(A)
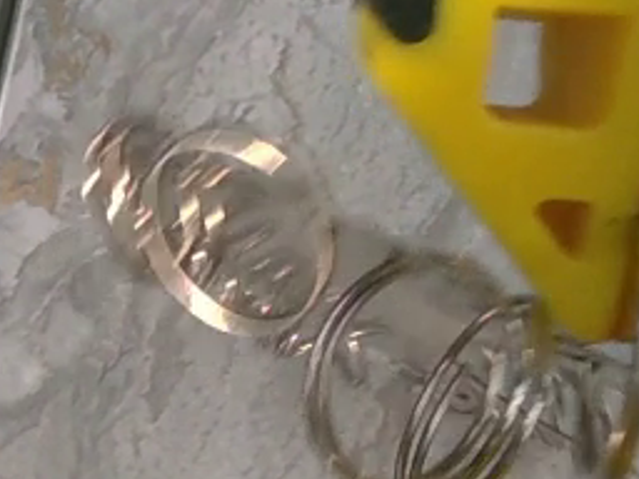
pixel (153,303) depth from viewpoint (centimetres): 24.6
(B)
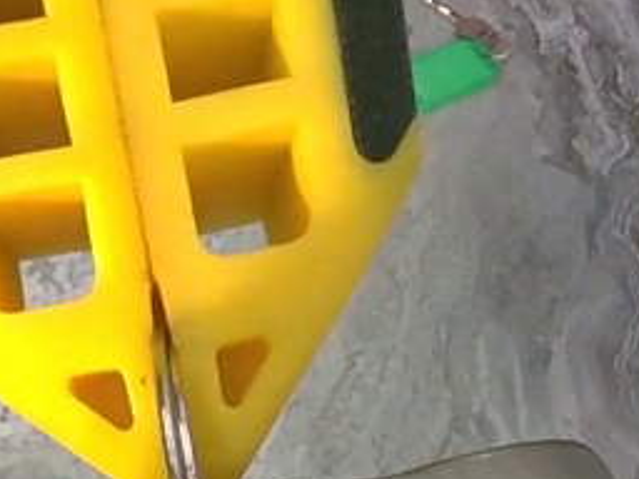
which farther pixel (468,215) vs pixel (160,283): pixel (468,215)
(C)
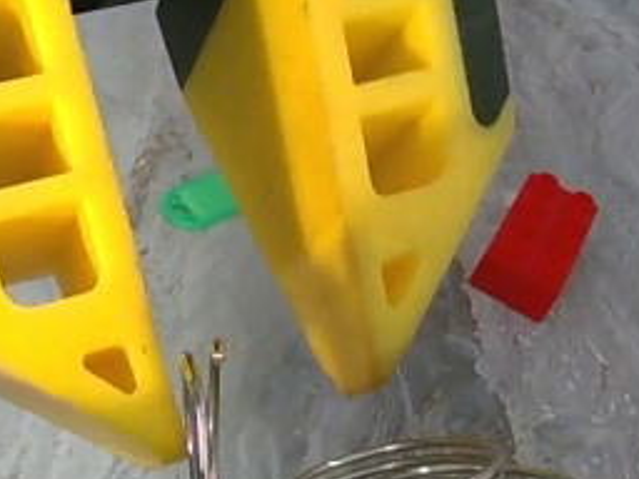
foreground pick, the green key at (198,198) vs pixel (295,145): pixel (295,145)
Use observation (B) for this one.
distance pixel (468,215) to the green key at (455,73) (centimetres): 6.2
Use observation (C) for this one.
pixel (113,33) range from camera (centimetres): 44.7
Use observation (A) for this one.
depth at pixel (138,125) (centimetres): 25.8
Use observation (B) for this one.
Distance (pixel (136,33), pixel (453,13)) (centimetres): 32.4
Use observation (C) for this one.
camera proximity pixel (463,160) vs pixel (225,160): pixel (463,160)
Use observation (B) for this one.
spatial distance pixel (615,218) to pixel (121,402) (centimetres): 28.2
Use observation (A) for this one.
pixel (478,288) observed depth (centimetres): 25.8
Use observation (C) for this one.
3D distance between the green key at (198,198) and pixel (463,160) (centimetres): 26.8
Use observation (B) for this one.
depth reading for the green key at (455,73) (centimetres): 36.3
